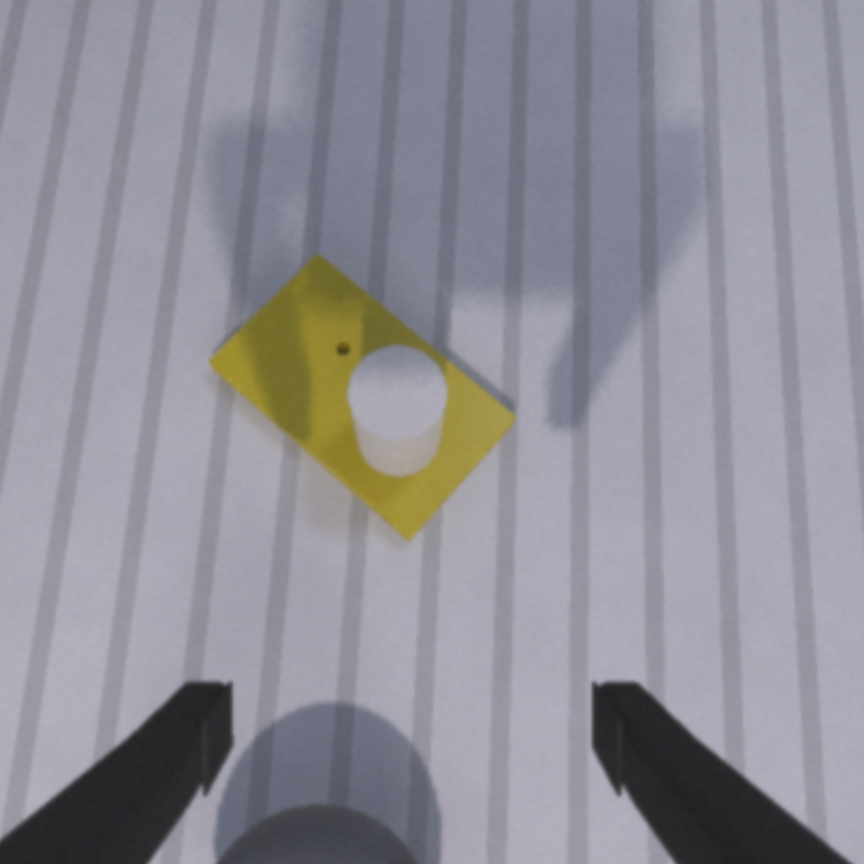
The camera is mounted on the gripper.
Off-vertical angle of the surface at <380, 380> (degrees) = 90 deg
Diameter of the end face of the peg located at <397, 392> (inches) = 1.1 in
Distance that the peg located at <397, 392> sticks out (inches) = 1.8 in
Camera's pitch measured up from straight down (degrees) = 16 deg
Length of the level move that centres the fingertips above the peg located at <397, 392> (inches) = 3.3 in
